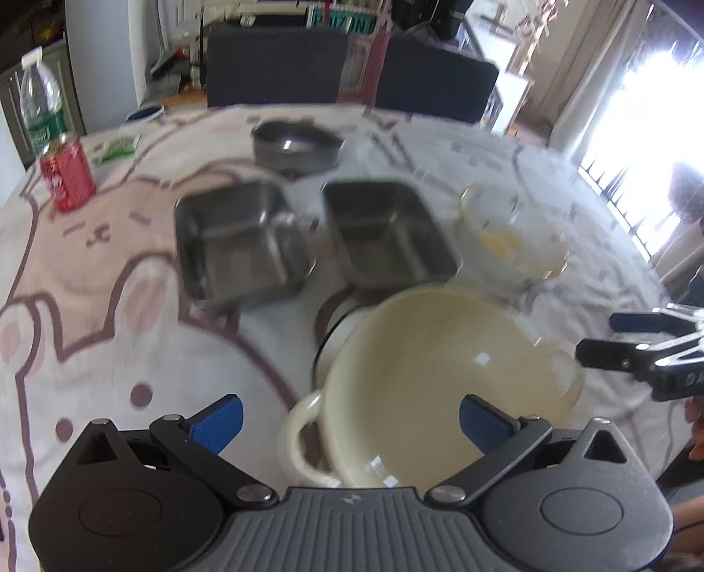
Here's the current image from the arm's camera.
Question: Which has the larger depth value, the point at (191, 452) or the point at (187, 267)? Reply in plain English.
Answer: The point at (187, 267).

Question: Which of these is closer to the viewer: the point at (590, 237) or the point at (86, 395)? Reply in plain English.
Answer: It looks like the point at (86, 395) is nearer.

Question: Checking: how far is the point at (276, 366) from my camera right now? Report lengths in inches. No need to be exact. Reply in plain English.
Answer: It's 10 inches away.

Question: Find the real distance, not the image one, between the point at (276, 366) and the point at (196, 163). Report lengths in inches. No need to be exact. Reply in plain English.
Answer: My estimate is 12 inches.

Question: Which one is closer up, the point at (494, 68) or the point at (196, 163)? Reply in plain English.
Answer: The point at (196, 163) is nearer the lens.

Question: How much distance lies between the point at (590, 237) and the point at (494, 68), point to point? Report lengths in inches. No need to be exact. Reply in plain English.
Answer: Best guess: 30 inches.

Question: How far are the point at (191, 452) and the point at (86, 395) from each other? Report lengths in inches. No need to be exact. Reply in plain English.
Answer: About 9 inches, straight-line.

